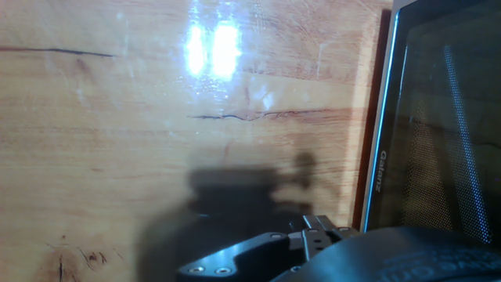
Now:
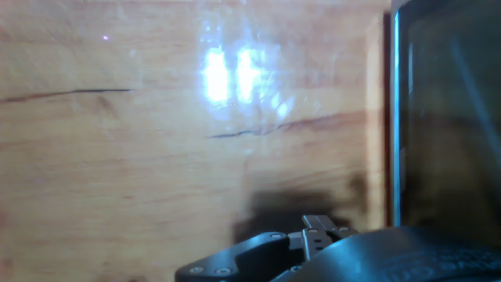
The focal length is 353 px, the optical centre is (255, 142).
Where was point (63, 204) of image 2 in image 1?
[24, 170]
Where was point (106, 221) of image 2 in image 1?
[71, 192]
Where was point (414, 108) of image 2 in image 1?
[401, 112]
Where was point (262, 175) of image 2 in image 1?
[242, 161]
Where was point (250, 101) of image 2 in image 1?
[239, 84]
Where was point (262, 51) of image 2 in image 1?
[257, 33]
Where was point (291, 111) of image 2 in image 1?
[279, 100]
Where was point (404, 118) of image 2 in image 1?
[390, 120]
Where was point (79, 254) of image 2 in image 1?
[37, 224]
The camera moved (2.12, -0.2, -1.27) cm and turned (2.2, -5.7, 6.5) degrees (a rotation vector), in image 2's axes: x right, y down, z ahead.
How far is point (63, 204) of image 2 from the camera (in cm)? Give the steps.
In image 1: (24, 170)
Lens distortion: small
With the camera's turn undone = (24, 170) rotated by (-2.2, 5.7, -6.5) degrees = (75, 204)
Shift in x = 75 - 63 = 12 px
Pixels from centre = 75 - 255 = -180 px
Depth = (focal length * move right - pixels from centre * move ahead) / shift = (353 * 2.12 - (-180) * (-1.27)) / 12 = (748.36 - 228.6) / 12 = 519.76 / 12 = 43.3 cm
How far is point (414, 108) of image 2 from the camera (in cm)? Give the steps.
In image 1: (401, 112)
Lens distortion: small
With the camera's turn undone = (401, 112) rotated by (-2.2, 5.7, -6.5) degrees = (440, 105)
Shift in x = 440 - 414 = 26 px
Pixels from centre = 440 - 255 = 185 px
Depth = (focal length * move right - pixels from centre * move ahead) / shift = (353 * 2.12 - 185 * (-1.27)) / 26 = (748.36 - (-234.95)) / 26 = 983.31 / 26 = 37.8 cm
